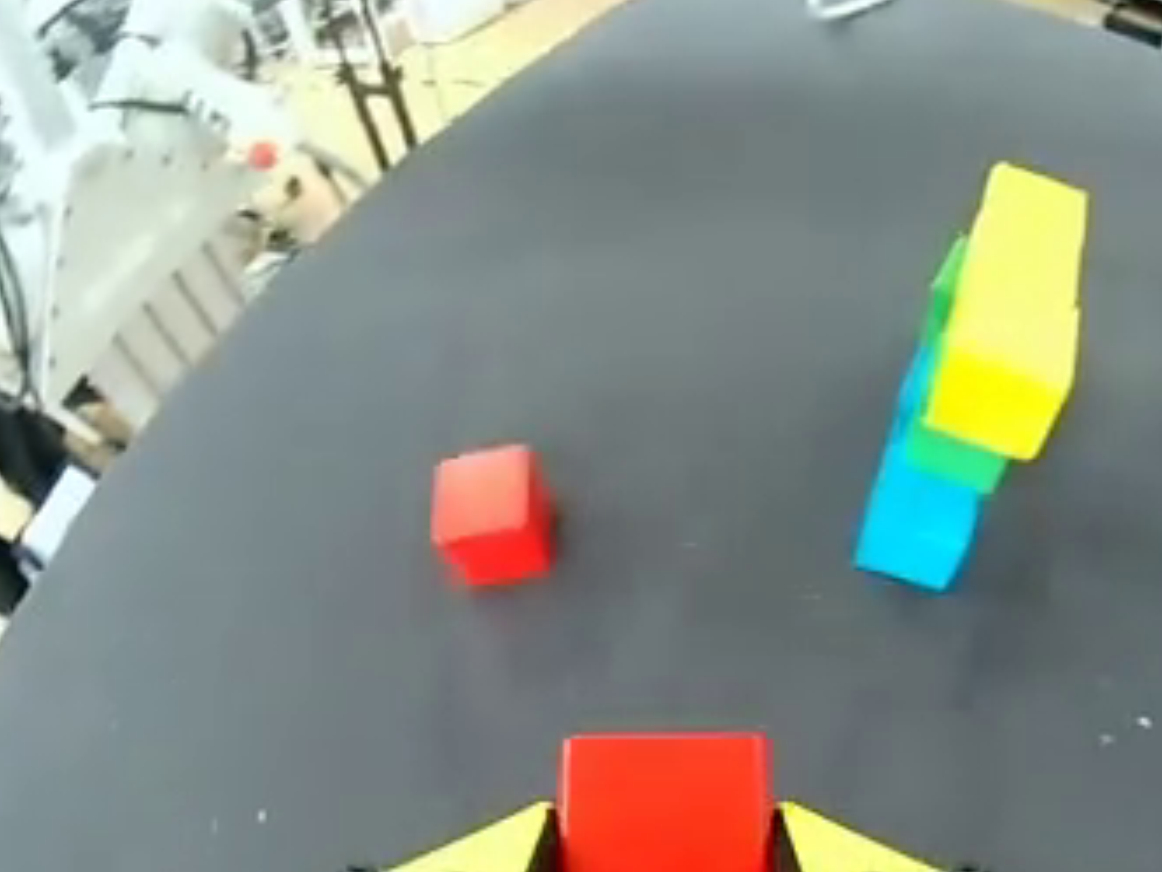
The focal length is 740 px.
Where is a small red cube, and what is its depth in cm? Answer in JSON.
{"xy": [495, 502], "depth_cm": 21.4}
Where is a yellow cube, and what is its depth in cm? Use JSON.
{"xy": [1006, 369], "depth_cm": 15.5}
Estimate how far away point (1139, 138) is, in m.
0.36
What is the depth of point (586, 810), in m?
0.10
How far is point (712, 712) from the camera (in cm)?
20.8
